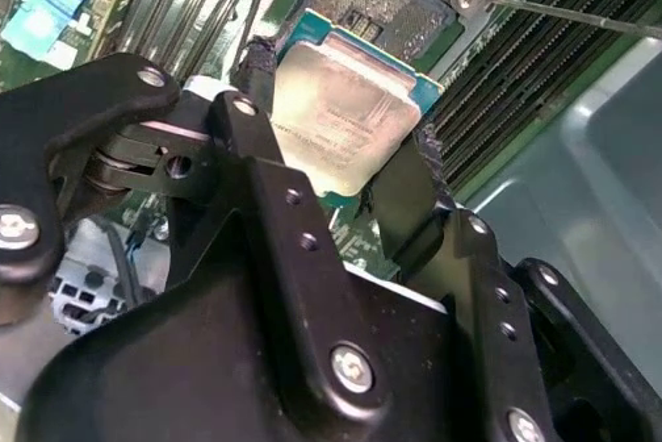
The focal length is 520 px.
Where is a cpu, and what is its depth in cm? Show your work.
Position in the image: (348, 109)
Edge pixels: (278, 65), (396, 150)
Apparent size = √((396 - 278)² + (150 - 65)²) = 145 px
Real size ≈ 4.3 cm
Distance from the camera = focal length · real size / apparent size = 520 · 4.3 / 145 = 15.4 cm
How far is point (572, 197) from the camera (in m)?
0.192
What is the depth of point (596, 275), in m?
0.168
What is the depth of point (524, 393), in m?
0.074
